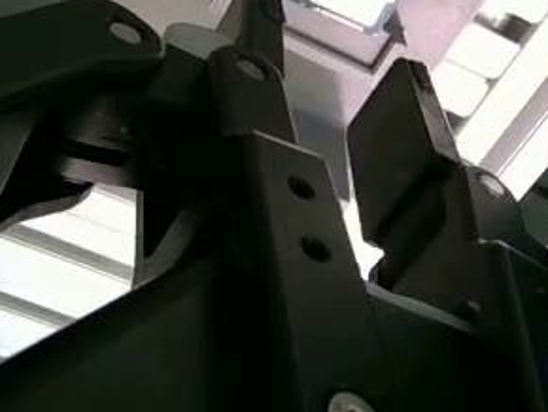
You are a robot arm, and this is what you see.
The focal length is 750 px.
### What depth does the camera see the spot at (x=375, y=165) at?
15.0 cm

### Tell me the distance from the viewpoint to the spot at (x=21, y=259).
30.7 cm

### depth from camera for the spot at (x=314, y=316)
7.6 cm

